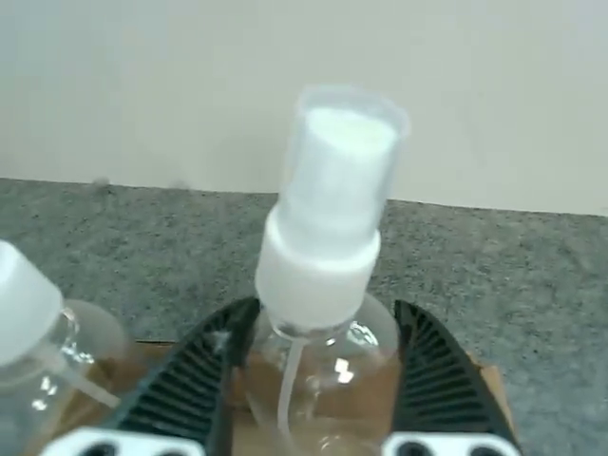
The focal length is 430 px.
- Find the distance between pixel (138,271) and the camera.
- 25.6 centimeters
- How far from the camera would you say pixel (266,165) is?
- 29.3 centimeters
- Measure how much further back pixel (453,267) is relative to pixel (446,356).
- 14.5 centimeters
